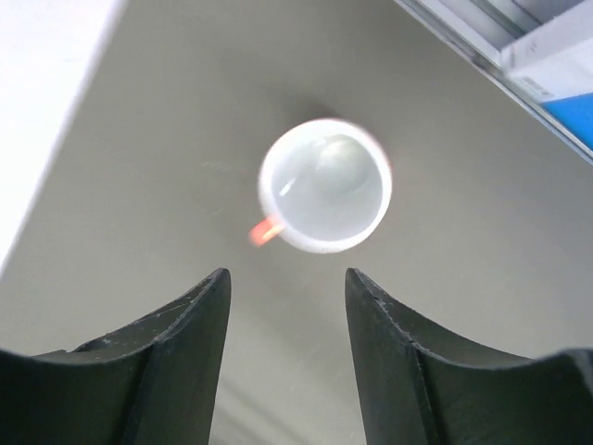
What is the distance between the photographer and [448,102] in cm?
28.6

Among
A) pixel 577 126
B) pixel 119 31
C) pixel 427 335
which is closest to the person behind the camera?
pixel 427 335

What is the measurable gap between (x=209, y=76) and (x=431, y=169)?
21.3 centimetres

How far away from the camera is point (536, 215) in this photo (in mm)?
292

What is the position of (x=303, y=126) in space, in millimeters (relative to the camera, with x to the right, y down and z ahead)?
(4, -59, 216)

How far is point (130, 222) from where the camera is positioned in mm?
396

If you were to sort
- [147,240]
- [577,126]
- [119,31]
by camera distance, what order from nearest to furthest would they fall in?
[577,126], [119,31], [147,240]

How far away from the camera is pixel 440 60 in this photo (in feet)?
0.918

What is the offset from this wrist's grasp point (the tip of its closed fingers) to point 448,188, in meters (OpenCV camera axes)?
(0.132, -0.051, 0.155)

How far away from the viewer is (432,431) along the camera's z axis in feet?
0.209

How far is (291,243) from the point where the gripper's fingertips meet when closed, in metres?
0.204

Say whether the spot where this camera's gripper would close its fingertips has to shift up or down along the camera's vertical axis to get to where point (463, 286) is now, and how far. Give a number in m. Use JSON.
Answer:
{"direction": "down", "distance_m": 0.034}

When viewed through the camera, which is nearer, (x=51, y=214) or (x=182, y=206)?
(x=182, y=206)

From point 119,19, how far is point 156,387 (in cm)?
37.7

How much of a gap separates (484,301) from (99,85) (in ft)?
1.386

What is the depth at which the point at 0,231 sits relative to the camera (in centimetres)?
43.9

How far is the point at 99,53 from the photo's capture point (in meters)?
0.352

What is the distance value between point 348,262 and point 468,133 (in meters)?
0.150

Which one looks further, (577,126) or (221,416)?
(221,416)

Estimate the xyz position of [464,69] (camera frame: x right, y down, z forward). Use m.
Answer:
(0.130, -0.121, 0.277)

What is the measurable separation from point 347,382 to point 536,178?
0.262 m

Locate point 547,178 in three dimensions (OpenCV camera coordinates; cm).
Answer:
(19.8, -3.7, 28.3)

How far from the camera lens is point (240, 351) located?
15.94 inches

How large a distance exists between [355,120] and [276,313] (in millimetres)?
207

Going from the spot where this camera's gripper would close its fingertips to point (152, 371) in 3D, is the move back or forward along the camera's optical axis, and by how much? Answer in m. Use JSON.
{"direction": "back", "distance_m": 0.083}

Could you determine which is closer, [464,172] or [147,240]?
[464,172]

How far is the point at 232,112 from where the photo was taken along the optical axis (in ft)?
1.092
